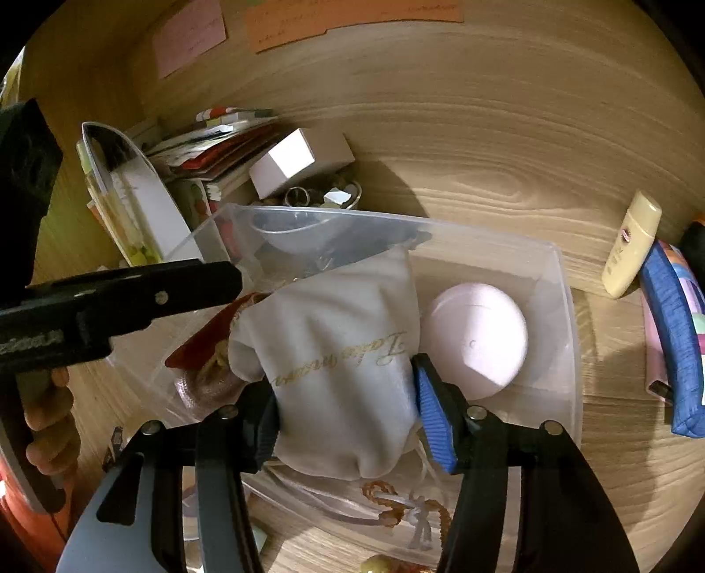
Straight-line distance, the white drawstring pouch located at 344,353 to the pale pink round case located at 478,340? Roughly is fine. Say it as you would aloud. seven centimetres
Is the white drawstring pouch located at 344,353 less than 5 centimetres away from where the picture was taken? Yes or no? no
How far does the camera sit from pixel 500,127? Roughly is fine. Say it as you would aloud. seventeen centimetres
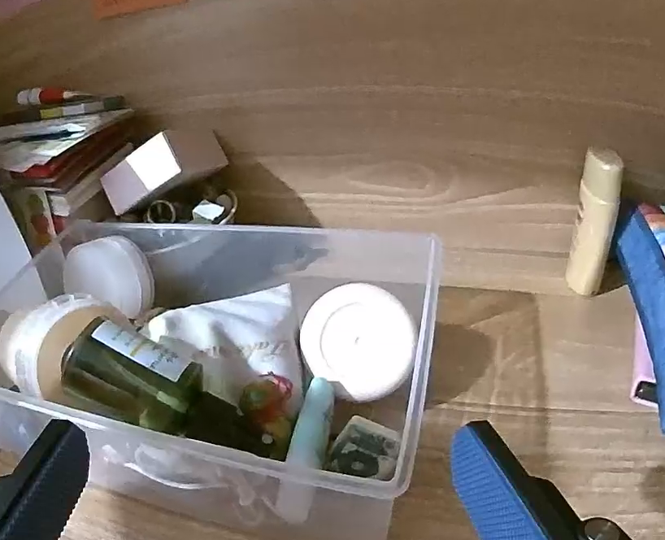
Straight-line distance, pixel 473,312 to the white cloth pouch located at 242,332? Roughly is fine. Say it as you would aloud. seventeen centimetres
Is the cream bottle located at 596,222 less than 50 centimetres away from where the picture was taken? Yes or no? yes
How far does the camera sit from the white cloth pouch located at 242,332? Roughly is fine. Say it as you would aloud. twenty-four centimetres
